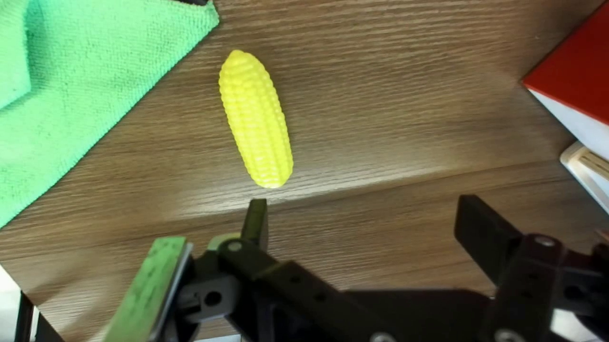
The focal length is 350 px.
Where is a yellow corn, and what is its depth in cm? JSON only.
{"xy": [250, 100], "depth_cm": 20.3}
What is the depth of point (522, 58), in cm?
22.8
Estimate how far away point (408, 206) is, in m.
0.287
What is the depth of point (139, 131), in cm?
23.6
